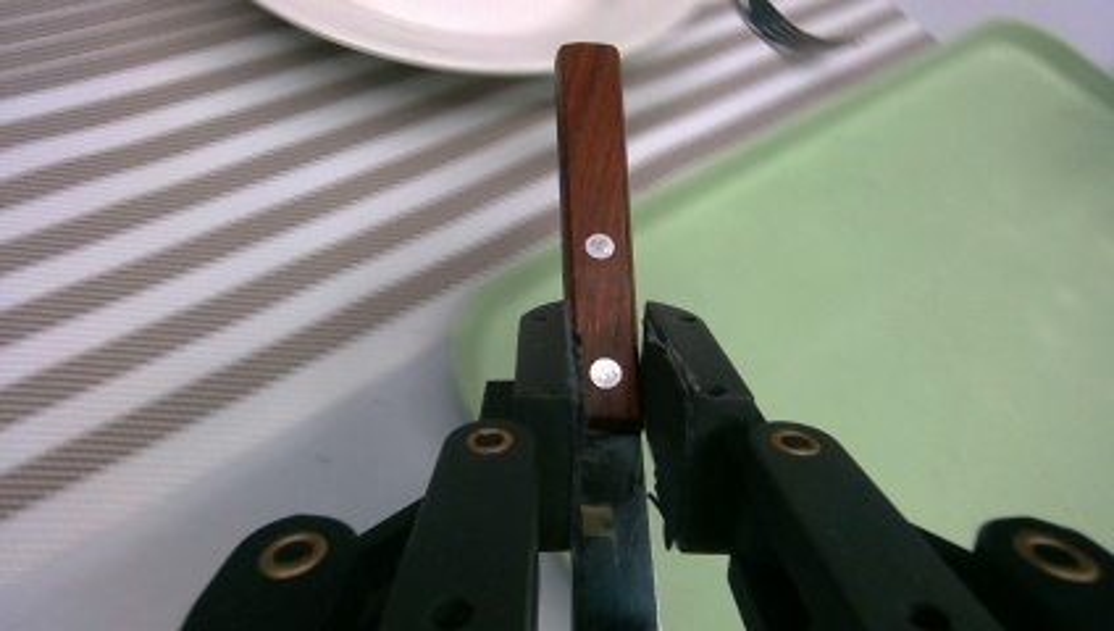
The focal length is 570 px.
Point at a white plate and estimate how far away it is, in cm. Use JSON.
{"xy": [490, 40], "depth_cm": 20.4}
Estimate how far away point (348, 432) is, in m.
0.158
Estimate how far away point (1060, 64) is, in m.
0.310
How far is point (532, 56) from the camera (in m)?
0.195
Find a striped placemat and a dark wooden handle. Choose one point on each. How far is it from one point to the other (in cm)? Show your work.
Striped placemat: at (271, 187), depth ≈ 19.0 cm
Dark wooden handle: at (589, 80), depth ≈ 12.2 cm
Gap in the image plane ≈ 10.3 cm
Depth gap = 19.0 - 12.2 = 6.8 cm
Total distance = √(gap in the image plane² + depth gap²) = √(10.3² + 6.8²) = 12.3 cm
